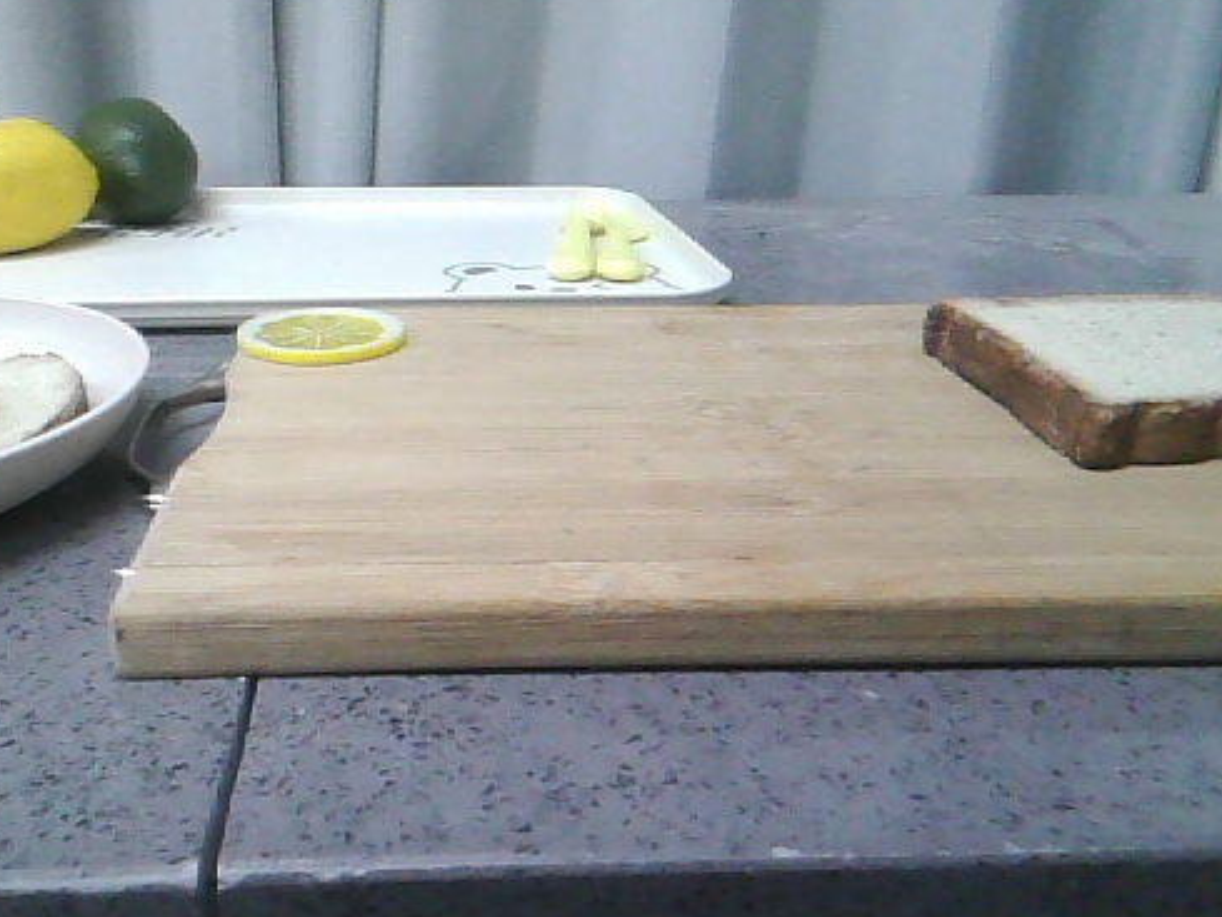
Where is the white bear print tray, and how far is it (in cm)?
(556, 258), 56.7 cm
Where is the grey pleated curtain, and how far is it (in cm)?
(1035, 58), 86.9 cm
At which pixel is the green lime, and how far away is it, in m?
(148, 163), 0.651 m
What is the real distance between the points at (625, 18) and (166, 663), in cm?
66.4
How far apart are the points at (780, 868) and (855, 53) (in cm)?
75.5
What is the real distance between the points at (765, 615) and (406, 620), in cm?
7.5
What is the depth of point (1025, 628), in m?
0.259
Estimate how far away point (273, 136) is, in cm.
78.5
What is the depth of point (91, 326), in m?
0.409
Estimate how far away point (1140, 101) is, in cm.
79.9
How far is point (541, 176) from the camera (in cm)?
85.9
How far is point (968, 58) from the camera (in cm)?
78.5
